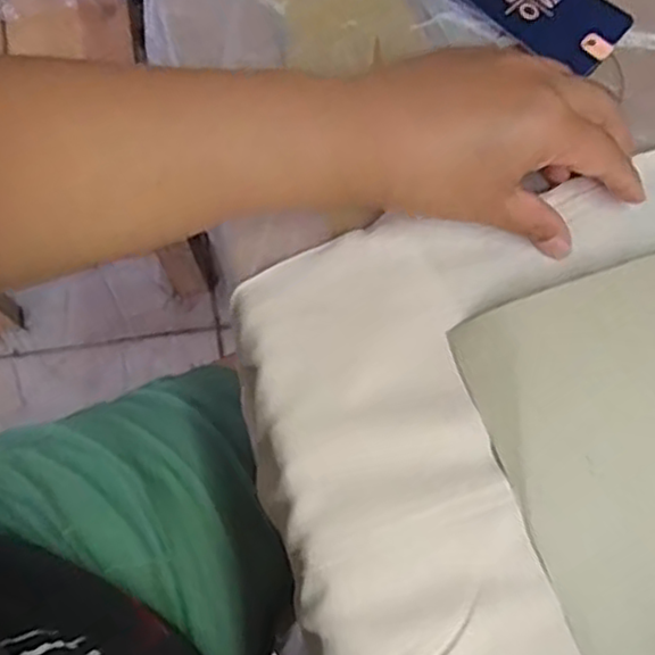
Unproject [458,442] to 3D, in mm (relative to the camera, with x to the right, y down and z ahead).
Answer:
(54, 47, 316)

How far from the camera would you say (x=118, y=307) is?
39.58 inches

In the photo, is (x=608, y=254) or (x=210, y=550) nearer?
(x=608, y=254)

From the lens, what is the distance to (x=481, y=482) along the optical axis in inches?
12.25

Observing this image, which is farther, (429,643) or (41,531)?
(41,531)

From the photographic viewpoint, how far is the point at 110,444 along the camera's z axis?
457 mm

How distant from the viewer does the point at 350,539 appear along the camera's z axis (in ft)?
0.995

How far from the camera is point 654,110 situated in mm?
376

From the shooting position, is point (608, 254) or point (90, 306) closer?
point (608, 254)

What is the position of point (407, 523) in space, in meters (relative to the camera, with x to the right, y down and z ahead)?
(0.031, 0.077, 0.304)

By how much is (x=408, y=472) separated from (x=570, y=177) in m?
0.153

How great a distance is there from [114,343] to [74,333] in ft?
0.168

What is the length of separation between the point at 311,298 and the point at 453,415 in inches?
3.03

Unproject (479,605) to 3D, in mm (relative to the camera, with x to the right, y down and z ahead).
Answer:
(58, 107, 296)

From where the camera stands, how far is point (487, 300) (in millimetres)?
339

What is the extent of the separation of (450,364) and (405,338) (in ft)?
0.072

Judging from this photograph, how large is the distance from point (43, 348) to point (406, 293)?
30.67 inches

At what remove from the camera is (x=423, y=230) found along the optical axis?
34.3 centimetres

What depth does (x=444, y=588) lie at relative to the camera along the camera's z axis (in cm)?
29.7

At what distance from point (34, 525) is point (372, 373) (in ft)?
0.684

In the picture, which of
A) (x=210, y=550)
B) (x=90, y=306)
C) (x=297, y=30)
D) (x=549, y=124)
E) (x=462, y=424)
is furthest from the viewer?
(x=90, y=306)

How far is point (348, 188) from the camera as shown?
0.286 meters

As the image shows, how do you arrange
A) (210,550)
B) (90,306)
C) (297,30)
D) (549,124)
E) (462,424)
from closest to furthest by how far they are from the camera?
(549,124), (462,424), (297,30), (210,550), (90,306)
